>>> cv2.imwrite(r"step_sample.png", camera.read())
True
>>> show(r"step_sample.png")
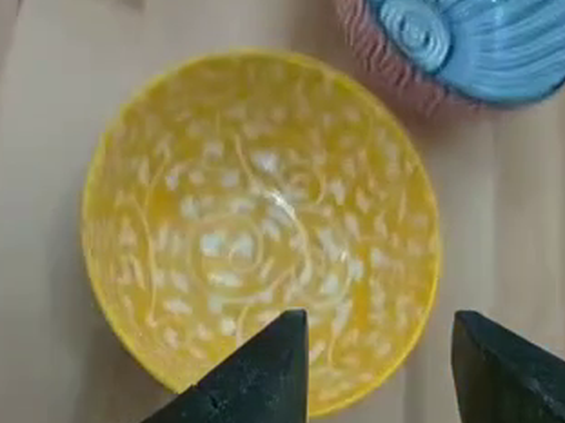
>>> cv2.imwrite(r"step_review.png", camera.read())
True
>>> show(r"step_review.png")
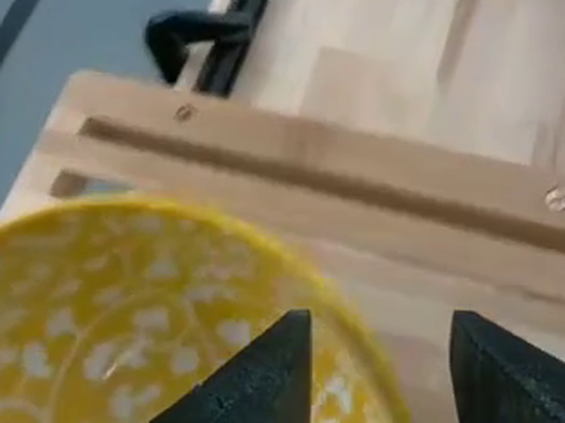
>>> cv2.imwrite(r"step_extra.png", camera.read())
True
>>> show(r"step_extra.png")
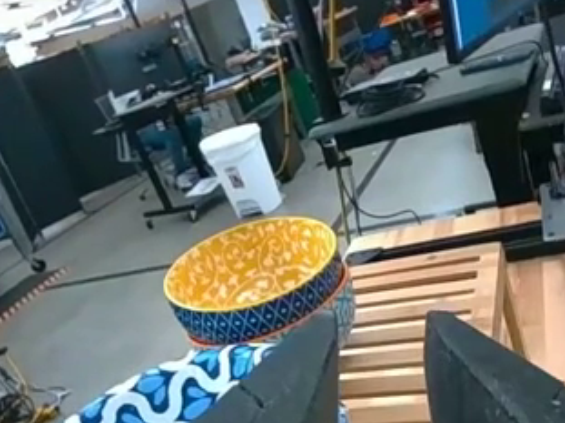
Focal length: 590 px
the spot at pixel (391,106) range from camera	1243 mm.
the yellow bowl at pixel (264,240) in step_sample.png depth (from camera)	230 mm.
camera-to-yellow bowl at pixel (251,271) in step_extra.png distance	444 mm.
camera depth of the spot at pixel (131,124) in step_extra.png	4345 mm.
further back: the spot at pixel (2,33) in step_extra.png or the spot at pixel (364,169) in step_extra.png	The spot at pixel (2,33) in step_extra.png.
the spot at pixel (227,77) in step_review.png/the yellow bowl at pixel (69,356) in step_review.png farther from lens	The spot at pixel (227,77) in step_review.png.
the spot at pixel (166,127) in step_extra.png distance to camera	4748 mm.
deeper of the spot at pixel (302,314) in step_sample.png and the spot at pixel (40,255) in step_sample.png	The spot at pixel (40,255) in step_sample.png.
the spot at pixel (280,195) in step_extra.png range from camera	4176 mm.
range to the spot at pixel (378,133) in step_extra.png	1242 mm.
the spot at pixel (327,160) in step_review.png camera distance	218 mm.
